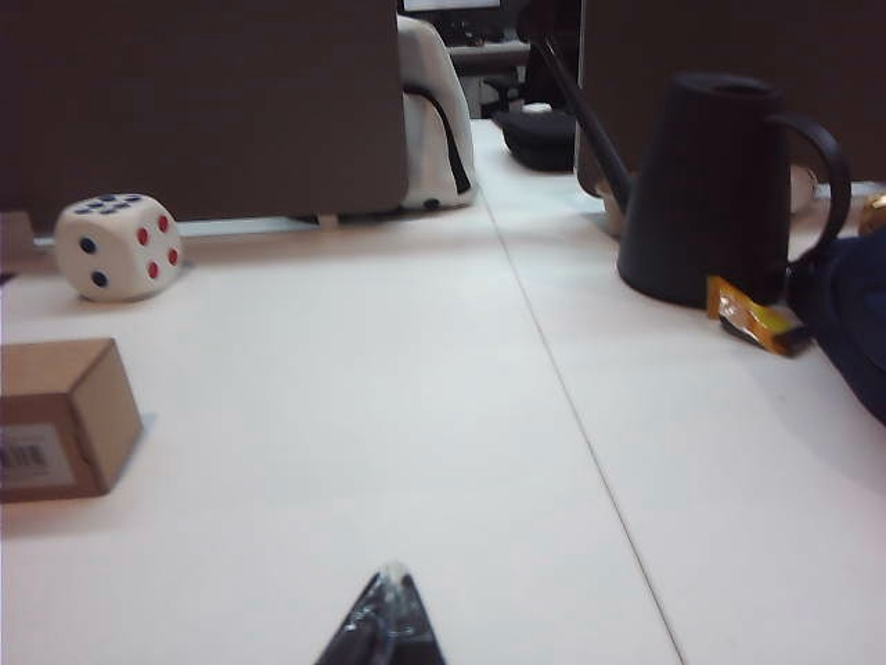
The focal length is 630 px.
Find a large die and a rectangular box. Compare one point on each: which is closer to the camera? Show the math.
Large die: at (118, 243), depth ≈ 56.0 cm
Rectangular box: at (69, 414), depth ≈ 32.9 cm
Comparison: 32.9 < 56.0
Answer: rectangular box
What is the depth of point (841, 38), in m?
0.645
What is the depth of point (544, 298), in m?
0.559
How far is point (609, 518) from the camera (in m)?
0.322
